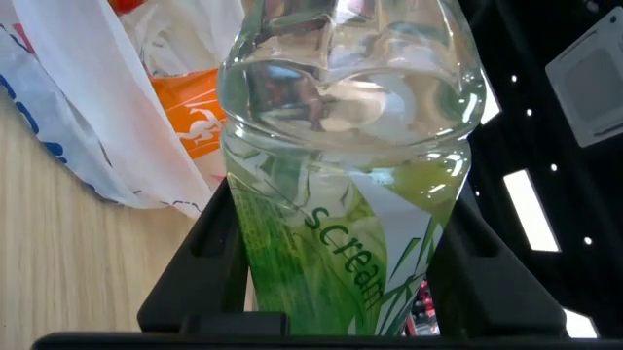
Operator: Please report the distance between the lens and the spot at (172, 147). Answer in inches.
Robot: Roughly 7.8 inches
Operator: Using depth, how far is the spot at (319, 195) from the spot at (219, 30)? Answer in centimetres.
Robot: Roughly 35.7 centimetres
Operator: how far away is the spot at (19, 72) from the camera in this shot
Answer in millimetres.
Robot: Roughly 147 millimetres
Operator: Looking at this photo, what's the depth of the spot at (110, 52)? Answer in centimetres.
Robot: Roughly 16.2 centimetres
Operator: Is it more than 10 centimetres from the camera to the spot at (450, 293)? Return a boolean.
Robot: False
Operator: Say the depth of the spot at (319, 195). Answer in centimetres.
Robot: Roughly 7.3 centimetres
